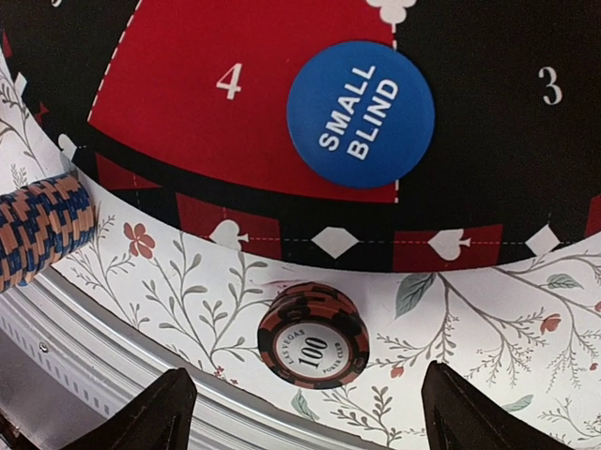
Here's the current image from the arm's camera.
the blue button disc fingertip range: 9.2 cm
